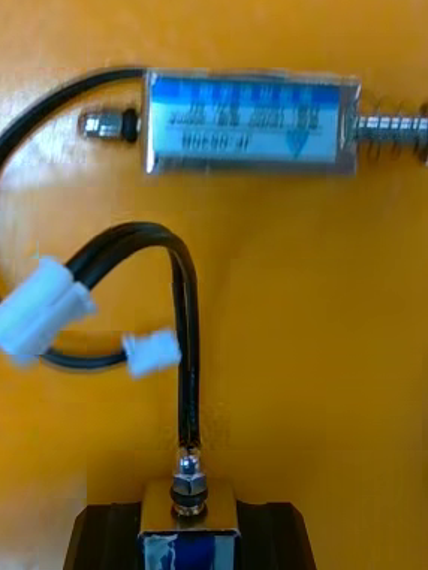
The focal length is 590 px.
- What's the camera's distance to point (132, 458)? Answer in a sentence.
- It's 10.6cm away.
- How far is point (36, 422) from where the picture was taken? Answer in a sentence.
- It's roughly 10.2cm from the lens.
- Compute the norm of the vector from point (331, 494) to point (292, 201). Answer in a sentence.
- The distance is about 5.5cm.
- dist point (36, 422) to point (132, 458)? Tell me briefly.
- Straight line: 1.8cm.
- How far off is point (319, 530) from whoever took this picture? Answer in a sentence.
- That's 11.3cm.
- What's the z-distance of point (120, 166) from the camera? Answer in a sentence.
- I'd say 9.4cm.
